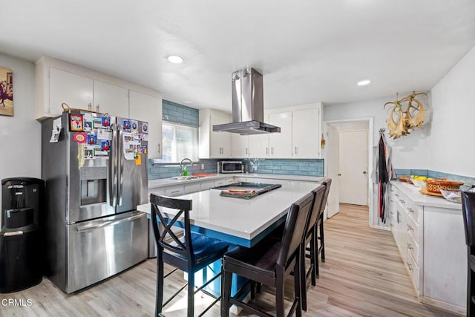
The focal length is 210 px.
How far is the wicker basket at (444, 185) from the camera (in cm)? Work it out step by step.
Edge pixels: (425, 182), (463, 184)
Real span ≈ 36.9 cm
Span in the image = √((463 − 425)² + (184 − 182)²) = 38 px
Depth = focal length × real span ÷ span in the image = 210 × 36.9 ÷ 38 = 203.9 cm
